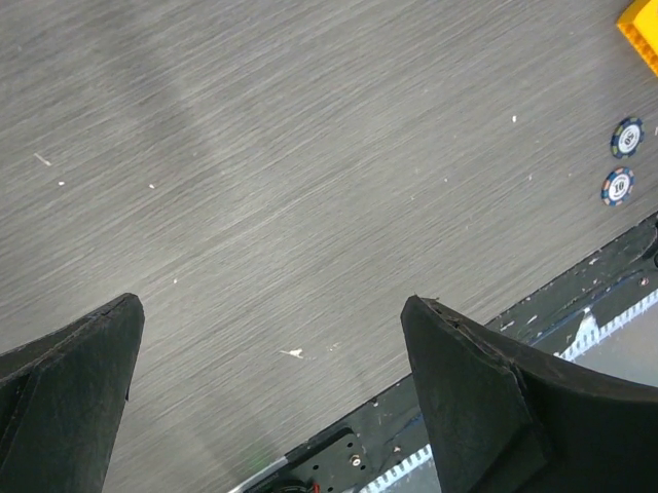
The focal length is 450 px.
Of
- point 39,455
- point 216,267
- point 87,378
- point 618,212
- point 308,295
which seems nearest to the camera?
point 39,455

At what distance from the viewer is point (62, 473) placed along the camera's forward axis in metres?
0.086

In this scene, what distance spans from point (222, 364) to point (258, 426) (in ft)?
0.266

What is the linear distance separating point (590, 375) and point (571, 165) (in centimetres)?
41.7

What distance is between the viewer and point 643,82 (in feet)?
1.462

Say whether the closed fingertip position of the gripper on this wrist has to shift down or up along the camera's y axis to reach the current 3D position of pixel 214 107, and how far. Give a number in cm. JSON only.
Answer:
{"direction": "up", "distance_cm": 11.2}

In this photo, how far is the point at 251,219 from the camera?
1.084 feet

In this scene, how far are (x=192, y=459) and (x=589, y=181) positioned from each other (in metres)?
0.464

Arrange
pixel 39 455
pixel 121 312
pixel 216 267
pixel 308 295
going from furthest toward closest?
pixel 308 295, pixel 216 267, pixel 121 312, pixel 39 455

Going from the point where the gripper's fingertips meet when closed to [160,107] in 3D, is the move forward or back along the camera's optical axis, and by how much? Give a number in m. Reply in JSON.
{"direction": "forward", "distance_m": 0.130}

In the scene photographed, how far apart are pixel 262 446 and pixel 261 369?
0.087m

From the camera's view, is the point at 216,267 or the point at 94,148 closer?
the point at 94,148

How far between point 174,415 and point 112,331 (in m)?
0.283

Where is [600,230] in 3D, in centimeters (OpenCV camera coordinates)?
(28.8, -1.7, 49.8)

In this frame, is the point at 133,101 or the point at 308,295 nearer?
the point at 133,101

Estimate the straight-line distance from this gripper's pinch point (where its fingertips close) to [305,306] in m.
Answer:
0.231

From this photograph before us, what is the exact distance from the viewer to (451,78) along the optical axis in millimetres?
359

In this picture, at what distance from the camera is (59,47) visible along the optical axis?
24.4 centimetres

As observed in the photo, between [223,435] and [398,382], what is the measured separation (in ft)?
0.587

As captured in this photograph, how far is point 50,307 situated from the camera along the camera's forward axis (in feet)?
0.954

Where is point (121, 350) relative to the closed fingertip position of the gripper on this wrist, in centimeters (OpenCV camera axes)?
(-4.2, 1.1, -2.7)

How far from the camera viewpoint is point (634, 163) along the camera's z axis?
482 mm

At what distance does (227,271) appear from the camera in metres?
0.337

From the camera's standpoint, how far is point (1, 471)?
6.7 centimetres

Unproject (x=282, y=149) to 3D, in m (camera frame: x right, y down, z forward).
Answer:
(-0.035, -0.071, 0.322)

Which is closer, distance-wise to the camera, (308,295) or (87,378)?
(87,378)

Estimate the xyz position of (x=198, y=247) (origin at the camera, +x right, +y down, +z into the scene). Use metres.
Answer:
(-0.096, 0.000, 0.321)
